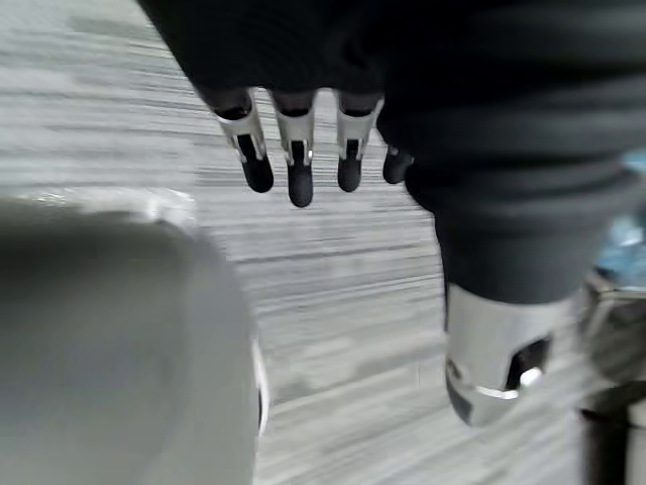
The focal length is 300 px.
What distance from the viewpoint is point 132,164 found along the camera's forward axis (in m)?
0.493

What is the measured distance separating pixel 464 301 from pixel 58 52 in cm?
68.1

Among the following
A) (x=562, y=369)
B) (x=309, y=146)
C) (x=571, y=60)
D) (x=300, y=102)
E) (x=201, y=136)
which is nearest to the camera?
(x=571, y=60)

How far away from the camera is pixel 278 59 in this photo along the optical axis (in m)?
0.065

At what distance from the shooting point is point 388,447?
67.0 centimetres

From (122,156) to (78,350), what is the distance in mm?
461

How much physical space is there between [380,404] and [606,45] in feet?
2.399

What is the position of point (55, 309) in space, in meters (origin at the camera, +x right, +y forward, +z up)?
(-0.123, 0.134, -0.026)

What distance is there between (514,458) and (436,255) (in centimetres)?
63.5

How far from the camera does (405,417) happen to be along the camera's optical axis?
696 millimetres

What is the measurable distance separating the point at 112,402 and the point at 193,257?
77 mm

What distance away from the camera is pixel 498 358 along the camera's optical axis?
64mm

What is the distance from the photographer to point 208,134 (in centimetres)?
54.8

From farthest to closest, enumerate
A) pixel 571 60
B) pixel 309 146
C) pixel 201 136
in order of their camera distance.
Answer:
pixel 201 136 > pixel 309 146 > pixel 571 60

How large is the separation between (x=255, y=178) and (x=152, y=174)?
1.435 ft

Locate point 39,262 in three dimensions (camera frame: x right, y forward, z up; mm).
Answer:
(-130, 134, -5)

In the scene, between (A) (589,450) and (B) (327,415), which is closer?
(B) (327,415)

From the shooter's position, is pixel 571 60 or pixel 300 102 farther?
pixel 300 102

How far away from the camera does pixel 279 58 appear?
6.5 centimetres

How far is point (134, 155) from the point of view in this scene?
0.495 m

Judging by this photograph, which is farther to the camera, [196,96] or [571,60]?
[196,96]

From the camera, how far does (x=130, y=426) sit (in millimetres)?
141

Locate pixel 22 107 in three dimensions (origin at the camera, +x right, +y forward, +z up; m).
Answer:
(-0.455, 0.437, 0.211)
